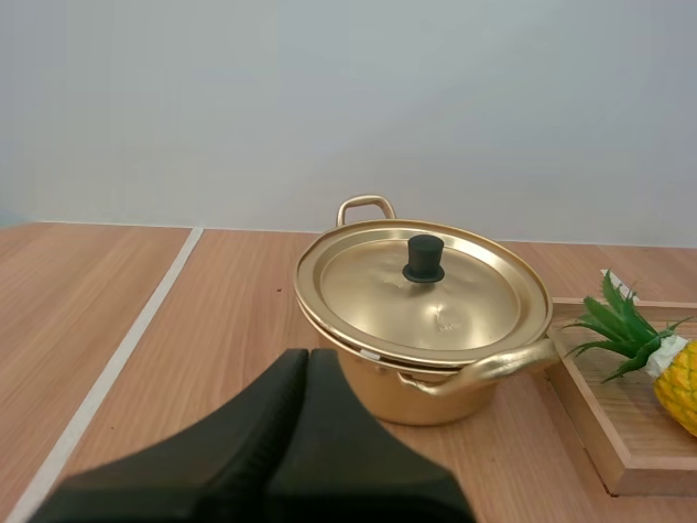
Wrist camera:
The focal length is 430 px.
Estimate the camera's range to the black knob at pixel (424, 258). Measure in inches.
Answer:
10.8 in
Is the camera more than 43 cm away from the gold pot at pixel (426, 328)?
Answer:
Nope
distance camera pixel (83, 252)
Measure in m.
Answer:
0.437 m
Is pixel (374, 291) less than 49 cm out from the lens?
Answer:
Yep
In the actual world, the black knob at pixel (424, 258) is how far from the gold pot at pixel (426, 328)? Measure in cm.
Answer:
5.0 cm
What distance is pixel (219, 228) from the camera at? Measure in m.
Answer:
0.494 m
